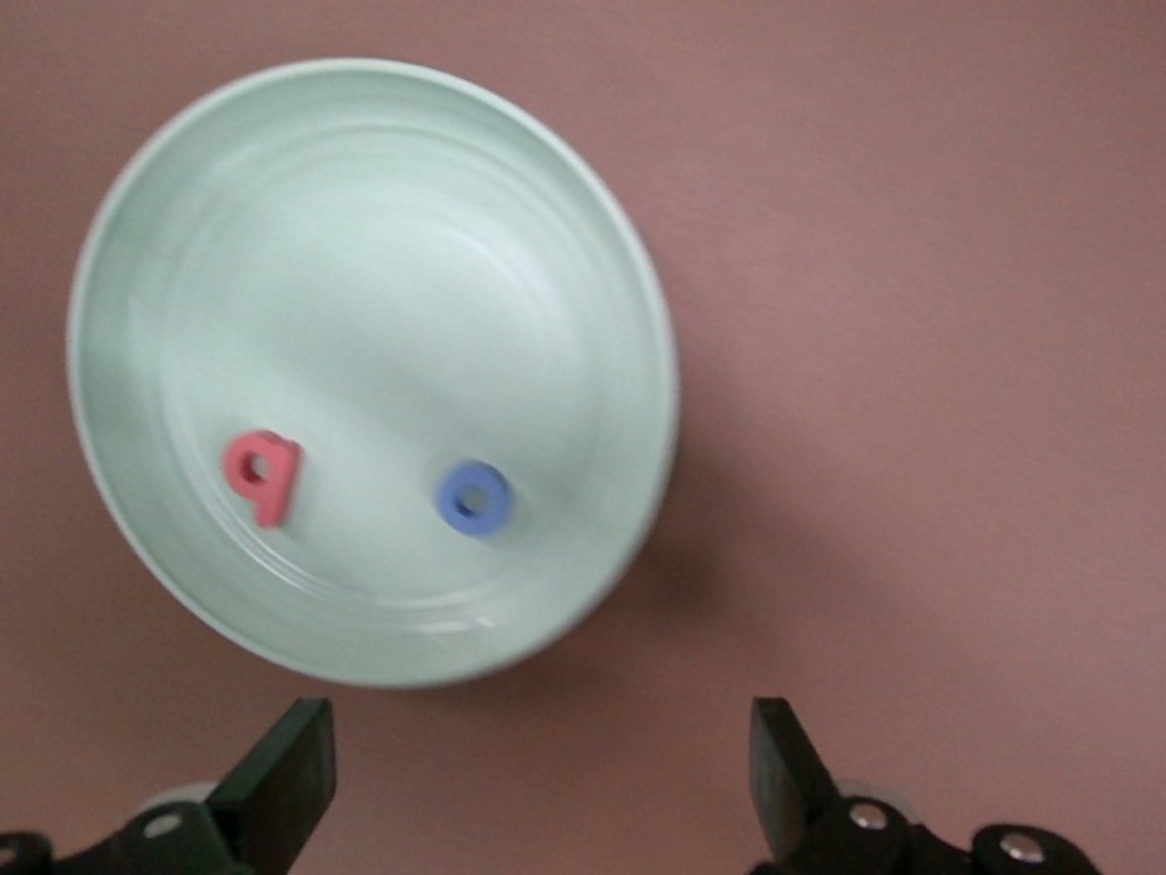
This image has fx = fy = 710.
Q: With the gripper opened to 0.4 m, will the pale green plate fit between the fingers? Answer yes or no.
A: yes
